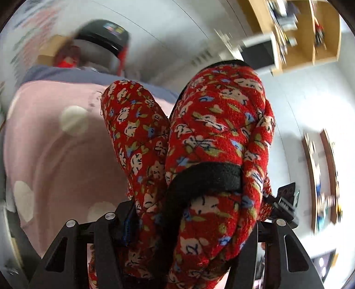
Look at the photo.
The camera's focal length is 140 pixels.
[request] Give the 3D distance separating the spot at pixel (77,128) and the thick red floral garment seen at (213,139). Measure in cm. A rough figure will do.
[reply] 29 centimeters
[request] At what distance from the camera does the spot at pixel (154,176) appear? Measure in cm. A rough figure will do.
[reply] 9 centimeters
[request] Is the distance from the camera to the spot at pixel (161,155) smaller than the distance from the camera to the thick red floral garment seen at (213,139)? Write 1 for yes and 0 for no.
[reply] 0
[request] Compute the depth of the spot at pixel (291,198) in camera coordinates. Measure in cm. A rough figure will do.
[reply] 24 centimeters
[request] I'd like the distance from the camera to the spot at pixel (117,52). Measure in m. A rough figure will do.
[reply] 0.66 meters
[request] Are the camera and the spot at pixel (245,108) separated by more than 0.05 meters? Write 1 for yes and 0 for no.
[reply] 1
